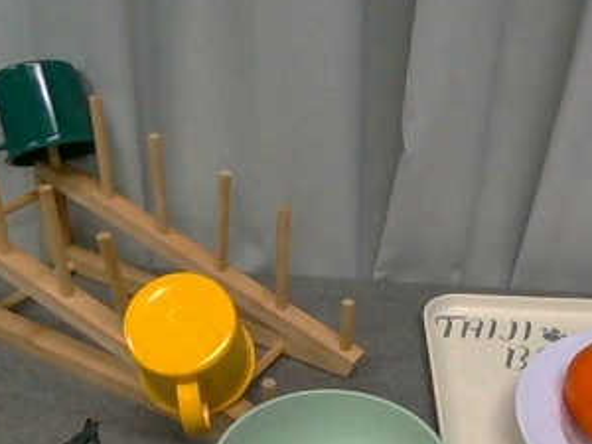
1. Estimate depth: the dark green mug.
Approximately 653 millimetres.
